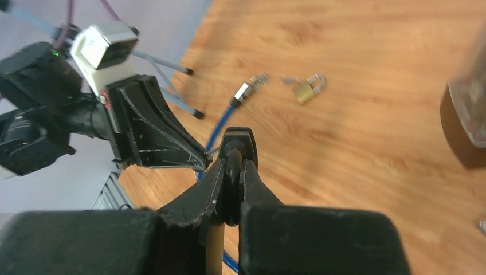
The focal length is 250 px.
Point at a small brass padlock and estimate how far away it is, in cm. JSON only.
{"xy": [304, 91], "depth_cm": 44.1}
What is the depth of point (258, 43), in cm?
58.7
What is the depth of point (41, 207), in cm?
72.9
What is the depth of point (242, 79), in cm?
57.8
